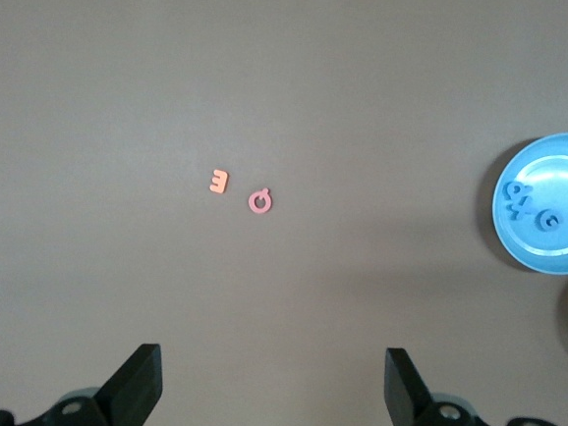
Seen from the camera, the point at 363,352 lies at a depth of 579 millimeters.
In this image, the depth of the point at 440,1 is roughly 530 millimeters.
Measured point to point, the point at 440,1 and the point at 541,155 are 262 millimeters apart.
